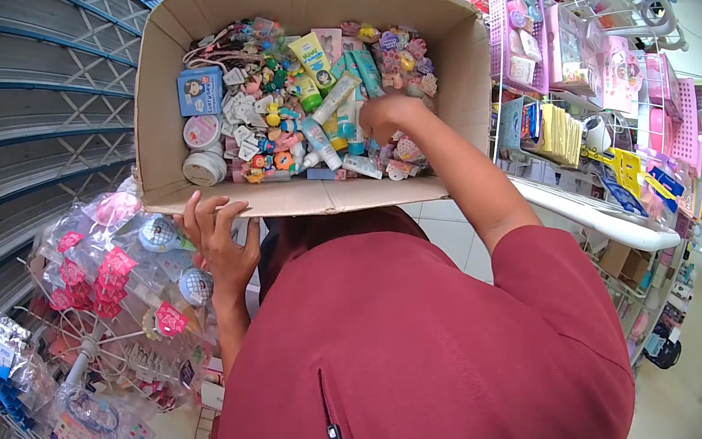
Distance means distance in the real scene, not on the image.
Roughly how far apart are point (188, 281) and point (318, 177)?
0.35 meters

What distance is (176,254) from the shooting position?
1.306ft

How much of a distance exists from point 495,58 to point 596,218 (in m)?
0.36

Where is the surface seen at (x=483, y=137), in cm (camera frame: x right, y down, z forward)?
(22.3, -13.8, 41.5)

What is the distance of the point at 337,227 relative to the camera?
42.6cm

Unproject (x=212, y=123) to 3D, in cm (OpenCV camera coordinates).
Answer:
(-27.3, -19.0, 47.9)

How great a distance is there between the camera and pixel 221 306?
14.46 inches

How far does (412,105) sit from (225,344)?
1.495 feet

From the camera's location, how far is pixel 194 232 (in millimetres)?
348

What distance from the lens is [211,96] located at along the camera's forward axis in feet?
1.46

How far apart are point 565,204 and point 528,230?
71 mm

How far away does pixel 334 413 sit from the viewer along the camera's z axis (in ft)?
0.52

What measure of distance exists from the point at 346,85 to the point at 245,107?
0.675 ft

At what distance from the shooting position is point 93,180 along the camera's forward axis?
30.10 inches

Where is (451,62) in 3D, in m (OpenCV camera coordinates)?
(0.209, -0.322, 0.481)

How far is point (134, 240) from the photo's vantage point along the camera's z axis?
0.34 metres

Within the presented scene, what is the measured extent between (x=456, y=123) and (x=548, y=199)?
265 millimetres

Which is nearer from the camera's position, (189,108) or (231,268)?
(231,268)

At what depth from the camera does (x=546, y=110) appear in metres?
0.36
